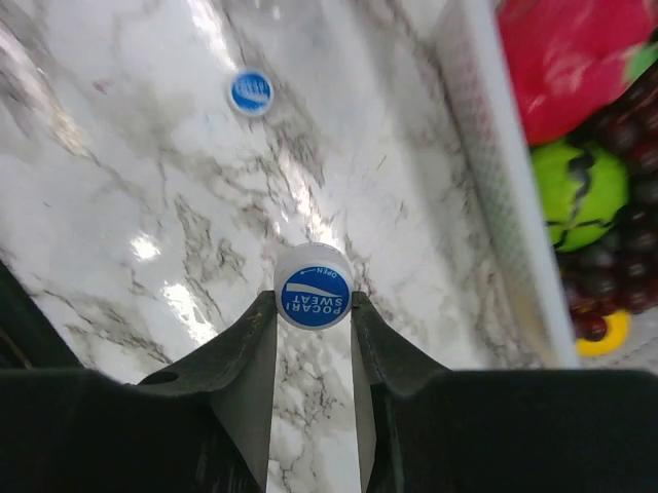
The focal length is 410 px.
Is it the case that the loose blue cap at [251, 90] is closer to the camera than the white bottle cap at [314, 288]?
No
Could you check if the spot at pixel [179, 106] is closer to the camera than 8 inches?
No
What distance is the spot at pixel [400, 205] from the camera at (inches)? Number only.
12.3
